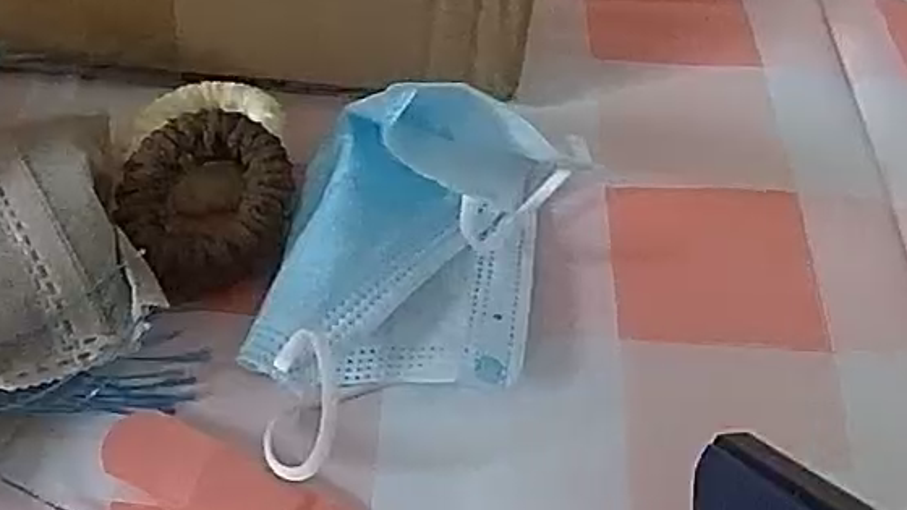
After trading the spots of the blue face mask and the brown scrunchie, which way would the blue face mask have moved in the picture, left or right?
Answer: Left.
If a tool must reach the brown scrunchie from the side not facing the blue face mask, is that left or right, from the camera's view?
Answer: Left.
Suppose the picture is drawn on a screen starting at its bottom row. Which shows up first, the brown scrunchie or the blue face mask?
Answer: The blue face mask.
